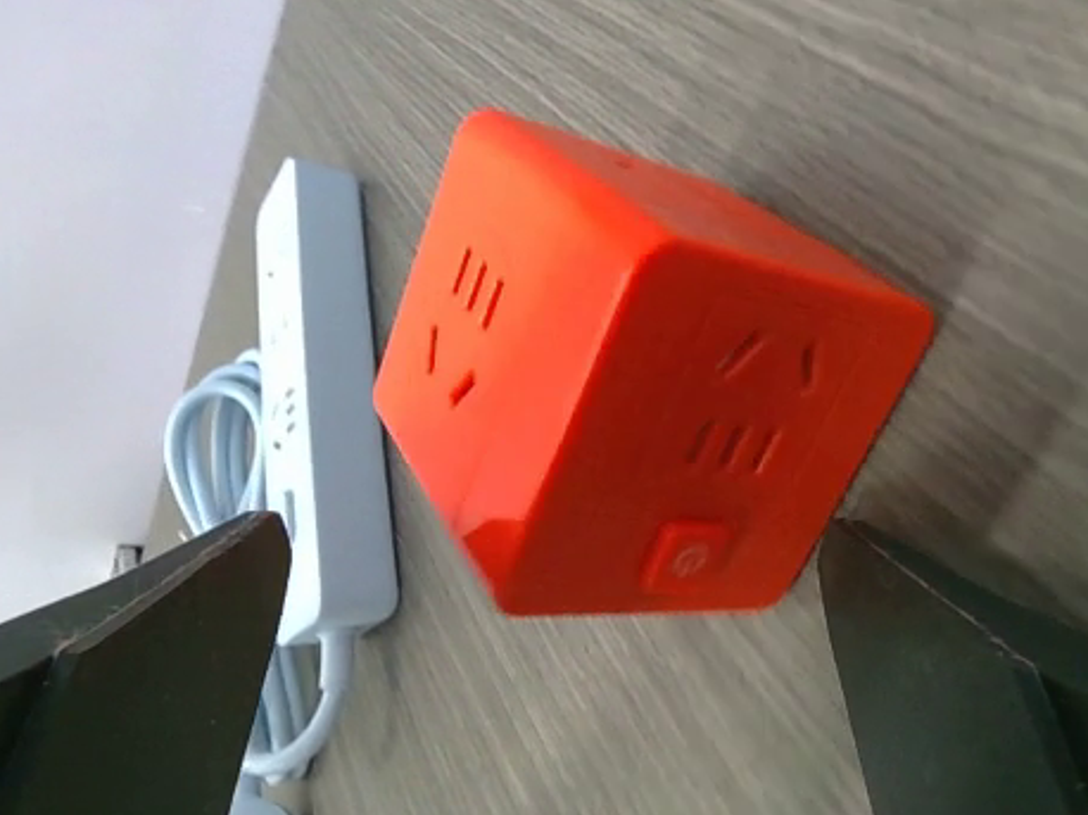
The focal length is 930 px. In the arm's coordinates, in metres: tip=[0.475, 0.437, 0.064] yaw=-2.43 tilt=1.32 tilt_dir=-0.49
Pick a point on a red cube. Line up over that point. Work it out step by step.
Red cube: at (659, 426)
Spot straight below the gripper: (549, 536)
Gap right in the image ≈ 0.033 m
Gap up in the image ≈ 0.010 m
Image right, in the arm's axes = (cos(yaw), sin(yaw)) = (cos(-2.43), sin(-2.43)) = (-0.757, -0.653)
Image up, in the arm's axes = (-sin(yaw), cos(yaw)) = (0.653, -0.757)
Move = gap right * image right + gap up * image up = 0.033 * (-0.757, -0.653) + 0.010 * (0.653, -0.757) = (-0.018, -0.029) m
Goal = tip + move = (0.475, 0.437) + (-0.018, -0.029) = (0.457, 0.408) m
Distance to move = sqrt((-0.018)^2 + (-0.029)^2) = 0.034 m
Lined up already (within 0.02 m)? 0.034 >= 0.02, so no
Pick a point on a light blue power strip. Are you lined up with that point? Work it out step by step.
Light blue power strip: at (329, 402)
Spot straight below the gripper: (549, 536)
Gap right in the image ≈ -0.159 m
Gap up in the image ≈ 0.062 m
Image right, in the arm's axes = (cos(yaw), sin(yaw)) = (cos(-2.43), sin(-2.43)) = (-0.757, -0.653)
Image up, in the arm's axes = (-sin(yaw), cos(yaw)) = (0.653, -0.757)
Move = gap right * image right + gap up * image up = -0.159 * (-0.757, -0.653) + 0.062 * (0.653, -0.757) = (0.161, 0.057) m
Goal = tip + move = (0.475, 0.437) + (0.161, 0.057) = (0.636, 0.494) m
Distance to move = sqrt(0.161^2 + 0.057^2) = 0.171 m
Lined up (within 0.02 m)? 0.171 >= 0.02, so no
